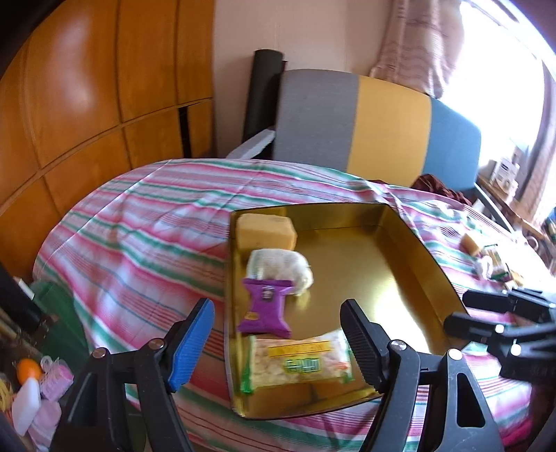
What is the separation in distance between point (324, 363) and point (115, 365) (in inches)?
6.60

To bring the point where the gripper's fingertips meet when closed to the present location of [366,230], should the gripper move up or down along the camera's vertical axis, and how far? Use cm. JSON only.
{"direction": "up", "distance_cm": 5.8}

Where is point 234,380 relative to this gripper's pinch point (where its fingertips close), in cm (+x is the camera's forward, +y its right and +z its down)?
(1.5, -3.4, 7.7)

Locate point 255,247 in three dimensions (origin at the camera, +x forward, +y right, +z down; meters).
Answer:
(0.289, -0.028, 0.006)

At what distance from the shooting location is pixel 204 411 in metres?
0.153

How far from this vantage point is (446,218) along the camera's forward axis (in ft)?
1.353

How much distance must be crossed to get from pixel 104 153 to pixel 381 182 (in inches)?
39.01

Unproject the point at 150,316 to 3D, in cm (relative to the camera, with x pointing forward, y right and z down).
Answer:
(22.6, -15.9, 9.4)

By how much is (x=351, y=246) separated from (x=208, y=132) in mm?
1236

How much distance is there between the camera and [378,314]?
0.240 m

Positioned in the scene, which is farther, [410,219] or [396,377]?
[410,219]

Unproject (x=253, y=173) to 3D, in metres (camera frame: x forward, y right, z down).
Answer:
(0.518, -0.057, -0.175)

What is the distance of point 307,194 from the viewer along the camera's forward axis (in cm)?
45.3

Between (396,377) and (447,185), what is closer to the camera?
(396,377)

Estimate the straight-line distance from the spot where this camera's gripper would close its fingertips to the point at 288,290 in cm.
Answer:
10.7

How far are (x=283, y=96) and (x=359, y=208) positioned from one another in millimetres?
845

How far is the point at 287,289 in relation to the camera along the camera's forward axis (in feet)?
0.767

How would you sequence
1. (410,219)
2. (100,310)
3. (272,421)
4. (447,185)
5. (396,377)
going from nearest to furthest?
1. (396,377)
2. (272,421)
3. (100,310)
4. (410,219)
5. (447,185)

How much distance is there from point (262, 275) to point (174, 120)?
3.417 ft

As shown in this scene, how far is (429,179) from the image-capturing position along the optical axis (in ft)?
2.070

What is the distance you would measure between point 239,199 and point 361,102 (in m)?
0.807

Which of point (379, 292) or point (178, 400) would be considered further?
point (379, 292)

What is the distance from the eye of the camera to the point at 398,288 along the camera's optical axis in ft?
0.888

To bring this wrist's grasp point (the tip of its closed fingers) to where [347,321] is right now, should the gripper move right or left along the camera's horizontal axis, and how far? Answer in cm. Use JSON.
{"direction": "right", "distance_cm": 3.7}

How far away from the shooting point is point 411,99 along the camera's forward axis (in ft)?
2.266

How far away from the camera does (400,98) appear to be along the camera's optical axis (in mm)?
708

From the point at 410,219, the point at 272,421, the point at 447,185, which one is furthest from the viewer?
the point at 447,185
